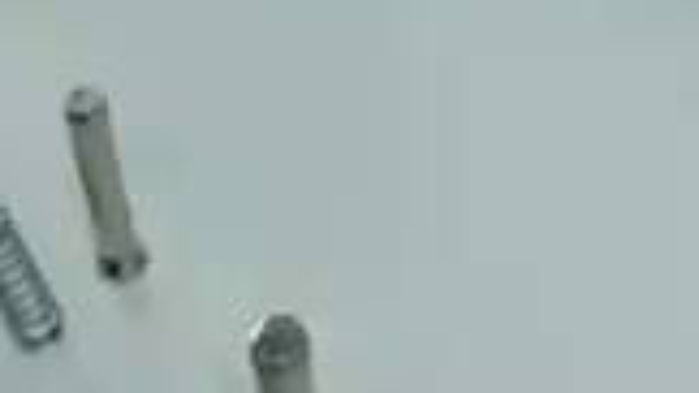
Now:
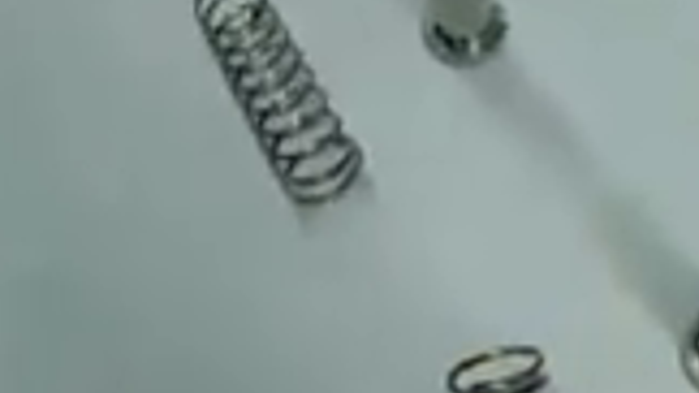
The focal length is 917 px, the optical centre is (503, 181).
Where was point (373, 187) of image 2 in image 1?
out of view
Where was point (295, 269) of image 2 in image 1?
out of view
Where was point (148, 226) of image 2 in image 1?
out of view
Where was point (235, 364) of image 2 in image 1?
out of view
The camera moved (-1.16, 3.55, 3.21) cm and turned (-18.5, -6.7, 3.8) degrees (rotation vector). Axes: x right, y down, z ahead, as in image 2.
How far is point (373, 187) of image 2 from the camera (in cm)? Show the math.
Same point in image 1: out of view, so can't triangulate
Depth: about 16.5 cm
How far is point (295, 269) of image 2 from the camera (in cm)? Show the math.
Same point in image 1: out of view, so can't triangulate
Depth: about 15.6 cm
